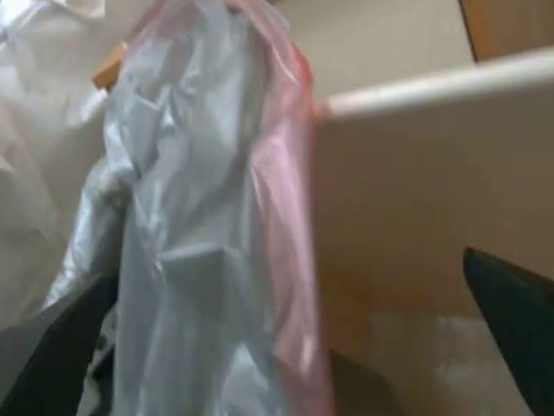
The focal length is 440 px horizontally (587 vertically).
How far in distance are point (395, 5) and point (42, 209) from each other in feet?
1.09

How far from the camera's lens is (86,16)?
573 mm

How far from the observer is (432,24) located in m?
0.31

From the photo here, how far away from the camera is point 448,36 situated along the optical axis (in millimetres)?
315

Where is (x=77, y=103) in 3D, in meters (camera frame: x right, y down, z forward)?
(-0.251, -0.099, 0.545)

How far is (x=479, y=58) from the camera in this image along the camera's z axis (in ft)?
1.04

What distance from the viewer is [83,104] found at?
0.55 meters

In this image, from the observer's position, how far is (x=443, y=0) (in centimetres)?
30.2

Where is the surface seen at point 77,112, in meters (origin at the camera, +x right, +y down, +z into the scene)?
(-0.249, -0.090, 0.541)

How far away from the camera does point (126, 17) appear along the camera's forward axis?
617 millimetres

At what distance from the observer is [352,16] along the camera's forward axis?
13.03 inches

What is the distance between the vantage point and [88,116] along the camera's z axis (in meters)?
0.55

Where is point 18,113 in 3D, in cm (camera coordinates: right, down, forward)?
(-29.7, -8.1, 49.2)
